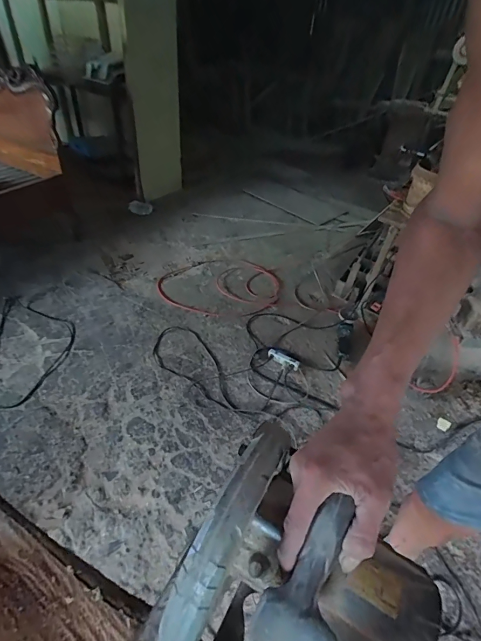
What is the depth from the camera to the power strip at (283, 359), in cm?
155.8
